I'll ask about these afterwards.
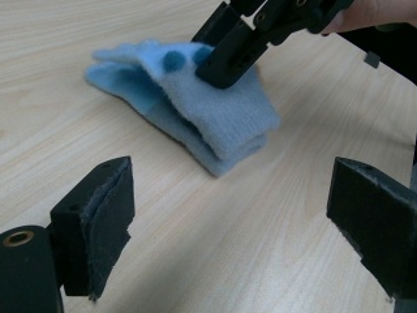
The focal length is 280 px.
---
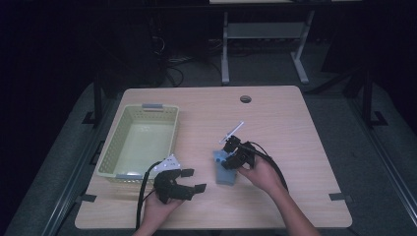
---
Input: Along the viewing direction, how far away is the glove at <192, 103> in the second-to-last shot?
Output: It's 166 millimeters away.
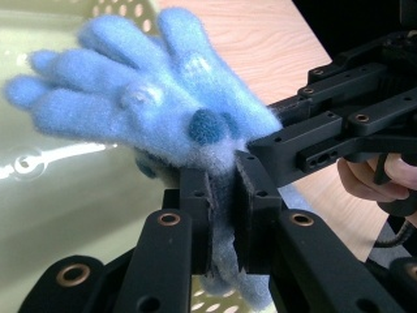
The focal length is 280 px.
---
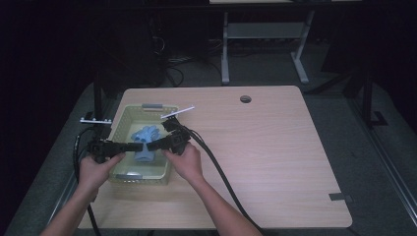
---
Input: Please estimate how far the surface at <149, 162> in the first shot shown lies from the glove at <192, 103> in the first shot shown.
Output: Roughly 44 millimeters.
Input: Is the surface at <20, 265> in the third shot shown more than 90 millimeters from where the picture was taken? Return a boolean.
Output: true
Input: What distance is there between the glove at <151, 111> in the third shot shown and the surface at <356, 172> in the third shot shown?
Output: I get 149 millimeters.
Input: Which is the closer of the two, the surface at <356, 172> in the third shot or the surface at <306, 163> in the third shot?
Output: The surface at <306, 163> in the third shot is closest.
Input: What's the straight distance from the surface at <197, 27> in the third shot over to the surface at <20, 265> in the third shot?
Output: They're about 169 millimeters apart.
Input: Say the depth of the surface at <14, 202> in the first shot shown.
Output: Maybe 133 millimeters.
